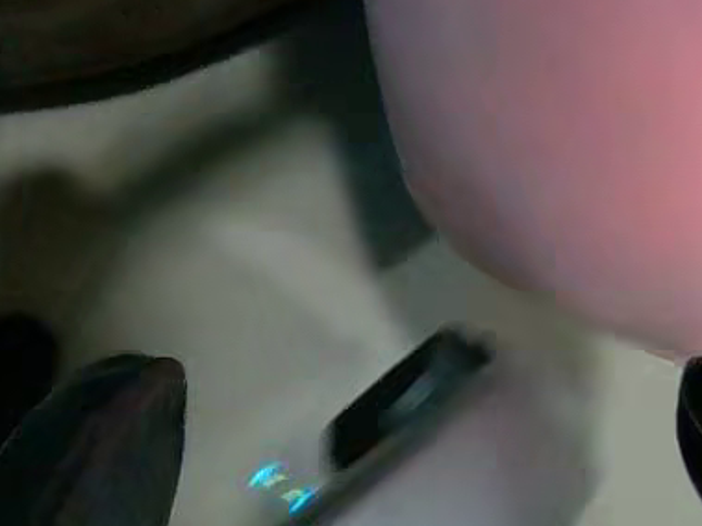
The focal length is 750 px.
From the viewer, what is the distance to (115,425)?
7.7 cm

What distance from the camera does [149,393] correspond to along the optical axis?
0.088 meters

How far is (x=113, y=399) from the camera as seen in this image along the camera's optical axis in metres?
0.081

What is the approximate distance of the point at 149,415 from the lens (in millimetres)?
87

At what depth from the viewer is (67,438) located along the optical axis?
0.234ft

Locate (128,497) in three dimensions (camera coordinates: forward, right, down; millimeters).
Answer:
(80, -24, 25)

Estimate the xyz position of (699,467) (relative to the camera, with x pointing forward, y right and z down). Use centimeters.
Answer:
(9.6, 4.6, 2.7)

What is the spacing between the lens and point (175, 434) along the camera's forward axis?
101mm

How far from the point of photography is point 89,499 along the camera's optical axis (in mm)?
69

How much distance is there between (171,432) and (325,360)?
0.511m

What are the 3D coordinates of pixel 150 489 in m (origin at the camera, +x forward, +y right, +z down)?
(0.089, -0.024, 0.027)

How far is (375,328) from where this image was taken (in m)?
0.613

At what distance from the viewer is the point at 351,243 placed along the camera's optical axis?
0.645 meters
